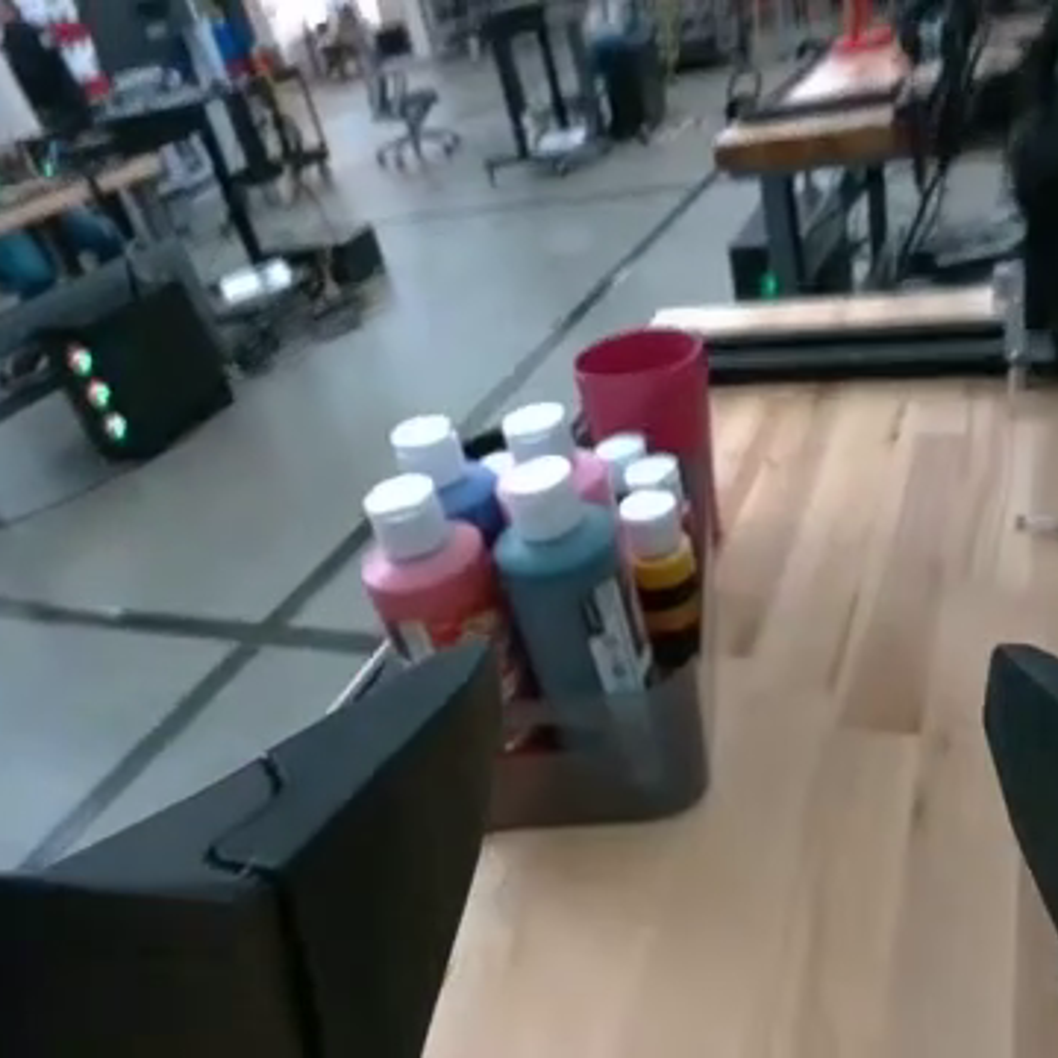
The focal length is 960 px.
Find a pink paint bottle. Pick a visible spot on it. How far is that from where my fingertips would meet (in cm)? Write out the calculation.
Where the fingertips would meet: pixel (749, 704), depth: about 11.0 cm
Pink paint bottle: pixel (430, 577), depth: about 36.5 cm
Forward = object depth - fingertip depth = 36.5 - 11.0 = 25.5 cm
Right of the fingertips: about -9.8 cm
Down from the fingertips: about -0.4 cm
Straight-line distance = sqrt(forward^2 + right^2 + down^2) = sqrt(25.5^2 + (-9.8)^2 + (-0.4)^2) = 27.3 cm
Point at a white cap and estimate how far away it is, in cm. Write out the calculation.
Pixel: (404, 509)
Edge pixels: (391, 478), (422, 557)
Size in the image = sqrt((422 - 391)^2 + (557 - 478)^2) = 85 px
Real size: about 3.4 cm
Distance = focal length * real size / size in the image = 960 * 3.4 / 85 = 38.4 cm
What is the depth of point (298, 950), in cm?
6.1
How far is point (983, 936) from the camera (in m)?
0.347
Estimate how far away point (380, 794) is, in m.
0.072
